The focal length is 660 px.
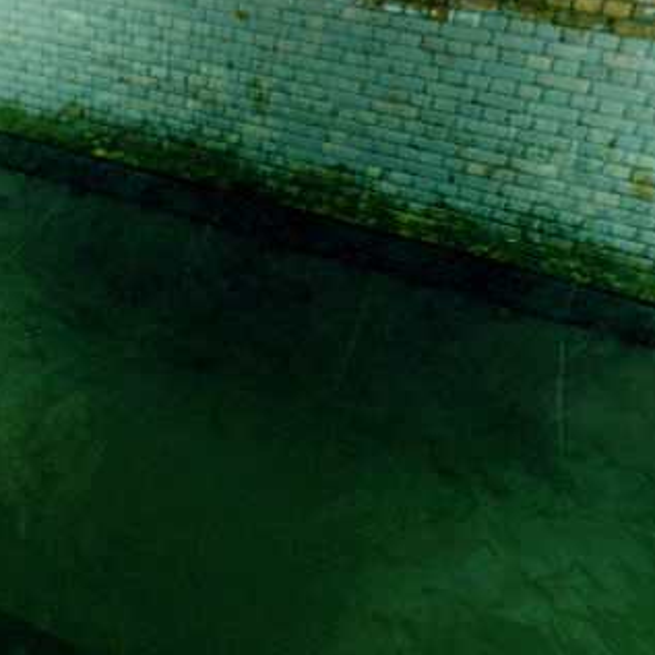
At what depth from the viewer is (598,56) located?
398cm

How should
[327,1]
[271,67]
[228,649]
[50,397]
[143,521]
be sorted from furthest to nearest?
[271,67] → [327,1] → [50,397] → [143,521] → [228,649]

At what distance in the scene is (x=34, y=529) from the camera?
2.97 meters

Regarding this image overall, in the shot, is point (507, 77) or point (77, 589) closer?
point (77, 589)

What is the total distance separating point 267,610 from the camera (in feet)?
9.77

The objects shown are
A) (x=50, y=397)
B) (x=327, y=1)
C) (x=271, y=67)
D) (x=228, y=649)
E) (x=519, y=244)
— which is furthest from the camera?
(x=519, y=244)

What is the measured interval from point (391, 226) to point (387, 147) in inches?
22.7

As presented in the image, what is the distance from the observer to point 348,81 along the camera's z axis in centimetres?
433

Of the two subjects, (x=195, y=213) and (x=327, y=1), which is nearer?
(x=327, y=1)

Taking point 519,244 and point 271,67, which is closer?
point 271,67

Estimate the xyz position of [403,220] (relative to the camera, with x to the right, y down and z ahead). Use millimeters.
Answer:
(516, -790, 4743)

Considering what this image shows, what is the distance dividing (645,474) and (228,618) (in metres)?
2.45

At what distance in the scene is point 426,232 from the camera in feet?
15.6

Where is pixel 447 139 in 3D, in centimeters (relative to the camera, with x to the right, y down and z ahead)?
(78, -127, 440)

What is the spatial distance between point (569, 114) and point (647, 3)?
28.5 inches

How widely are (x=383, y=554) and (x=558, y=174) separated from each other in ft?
8.41

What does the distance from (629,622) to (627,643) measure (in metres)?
0.12

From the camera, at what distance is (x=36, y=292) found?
13.9 ft

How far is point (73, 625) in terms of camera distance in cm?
269

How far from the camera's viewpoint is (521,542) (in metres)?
3.66

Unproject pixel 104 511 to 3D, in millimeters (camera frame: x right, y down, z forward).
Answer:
(-1053, 830, 3146)

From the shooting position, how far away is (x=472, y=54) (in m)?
4.10

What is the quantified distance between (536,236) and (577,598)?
2.16 metres
